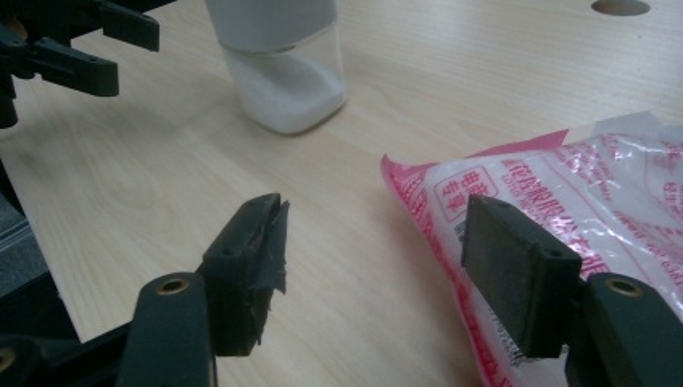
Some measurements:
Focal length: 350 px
<question>Where in the image do you see a pink-and-white bag, and how far from the camera (in m)? Not visible? Then just say missing.</question>
<answer><564, 210>, 0.124 m</answer>
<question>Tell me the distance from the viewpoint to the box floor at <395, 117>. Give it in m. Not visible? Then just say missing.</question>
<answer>missing</answer>
<question>how far away is point <614, 97> from the camera in this shot
Give it in m.</question>
<answer>Approx. 0.251 m.</answer>
